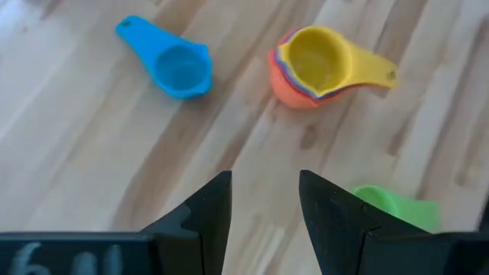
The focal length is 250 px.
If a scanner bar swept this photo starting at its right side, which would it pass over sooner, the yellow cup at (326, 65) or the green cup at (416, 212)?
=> The green cup
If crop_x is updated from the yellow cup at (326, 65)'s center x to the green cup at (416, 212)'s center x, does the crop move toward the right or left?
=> Right
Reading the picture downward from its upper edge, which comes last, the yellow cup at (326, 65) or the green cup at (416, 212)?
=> The green cup
